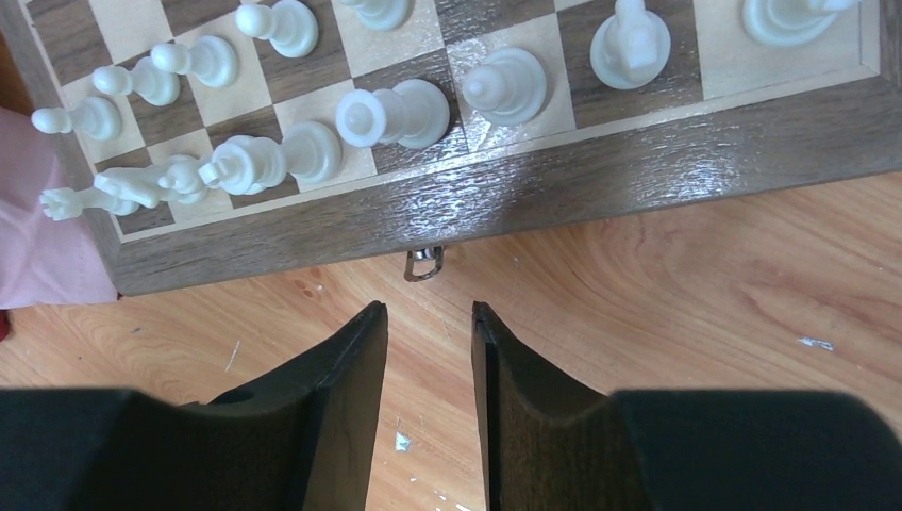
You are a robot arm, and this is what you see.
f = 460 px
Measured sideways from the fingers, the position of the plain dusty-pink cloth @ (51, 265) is 18.9 cm left.
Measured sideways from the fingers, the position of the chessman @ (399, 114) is 0.5 cm left.
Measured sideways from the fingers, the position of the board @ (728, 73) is 7.2 cm right.
